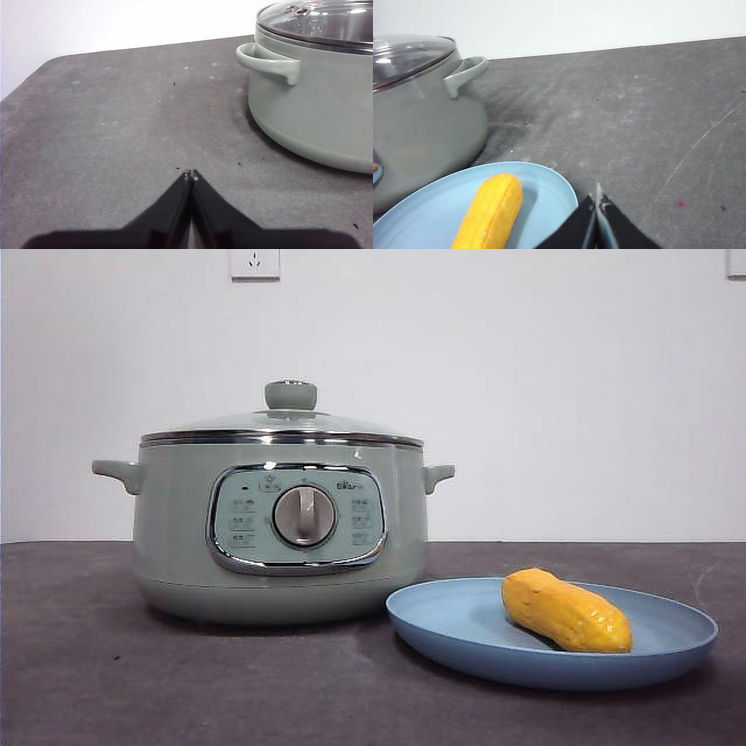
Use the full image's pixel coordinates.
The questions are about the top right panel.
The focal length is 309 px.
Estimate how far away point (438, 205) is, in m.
0.329
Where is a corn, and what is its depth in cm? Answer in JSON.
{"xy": [490, 216], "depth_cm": 26.2}
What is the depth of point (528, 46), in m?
0.790
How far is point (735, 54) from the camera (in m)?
0.589
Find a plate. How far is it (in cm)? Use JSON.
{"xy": [413, 219], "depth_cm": 31.4}
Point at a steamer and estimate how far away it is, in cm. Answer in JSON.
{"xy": [420, 125], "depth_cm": 31.7}
